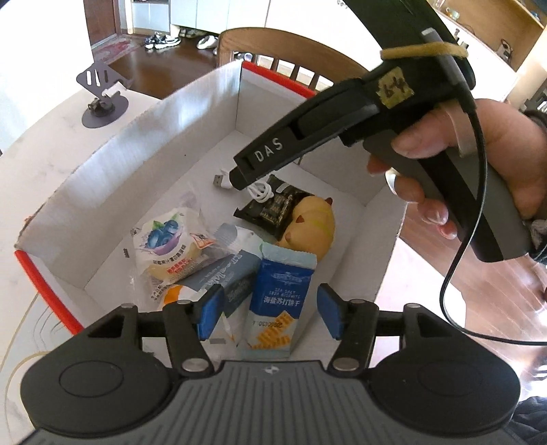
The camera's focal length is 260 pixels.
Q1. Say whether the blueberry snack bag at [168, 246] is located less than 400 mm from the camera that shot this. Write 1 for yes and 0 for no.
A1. 1

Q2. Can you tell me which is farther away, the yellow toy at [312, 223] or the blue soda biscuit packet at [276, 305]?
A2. the yellow toy

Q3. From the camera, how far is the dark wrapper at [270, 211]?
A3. 240 mm

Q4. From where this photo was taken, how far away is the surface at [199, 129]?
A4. 250 mm

